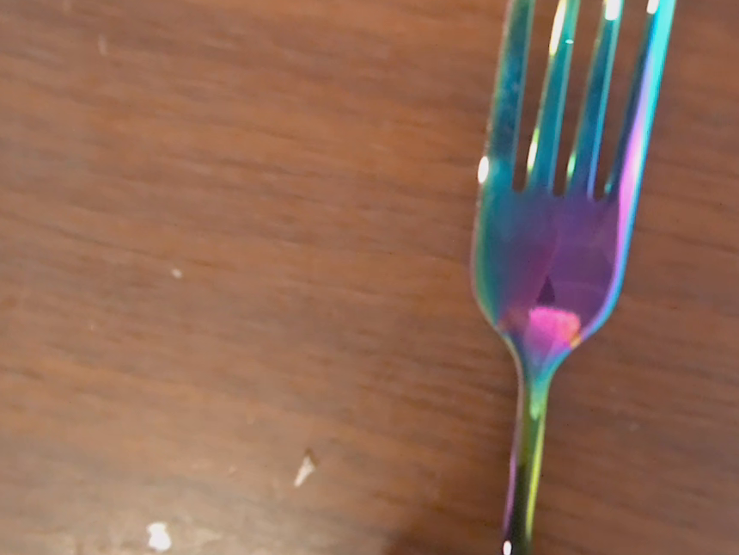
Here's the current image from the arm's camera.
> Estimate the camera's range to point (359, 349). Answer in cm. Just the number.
9.5
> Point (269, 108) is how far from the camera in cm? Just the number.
9.3
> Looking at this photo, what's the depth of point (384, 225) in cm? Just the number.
9.2
